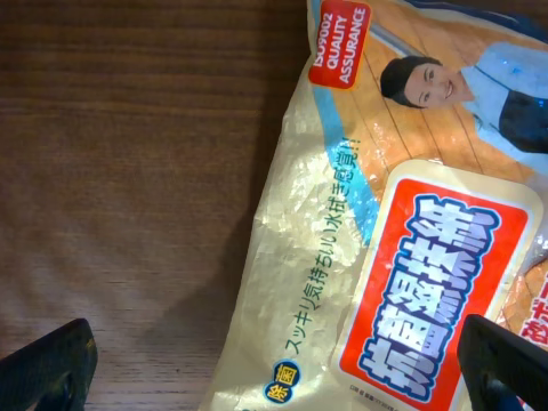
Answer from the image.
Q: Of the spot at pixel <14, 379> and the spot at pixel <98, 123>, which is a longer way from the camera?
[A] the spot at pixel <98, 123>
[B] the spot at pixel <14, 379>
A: A
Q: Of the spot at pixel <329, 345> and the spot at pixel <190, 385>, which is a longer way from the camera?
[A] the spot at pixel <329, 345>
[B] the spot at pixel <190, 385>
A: B
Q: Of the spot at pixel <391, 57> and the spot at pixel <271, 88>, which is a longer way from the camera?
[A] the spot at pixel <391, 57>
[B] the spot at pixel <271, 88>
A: B
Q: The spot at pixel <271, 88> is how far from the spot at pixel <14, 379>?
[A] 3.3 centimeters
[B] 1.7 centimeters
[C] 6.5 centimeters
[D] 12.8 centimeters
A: D
